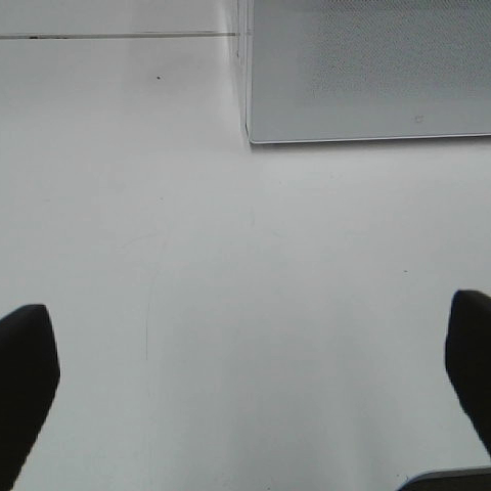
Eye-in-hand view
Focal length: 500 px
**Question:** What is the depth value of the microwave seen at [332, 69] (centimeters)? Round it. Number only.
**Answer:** 48

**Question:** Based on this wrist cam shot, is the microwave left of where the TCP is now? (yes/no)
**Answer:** No.

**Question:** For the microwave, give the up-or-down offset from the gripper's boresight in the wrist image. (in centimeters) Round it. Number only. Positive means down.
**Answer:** -4

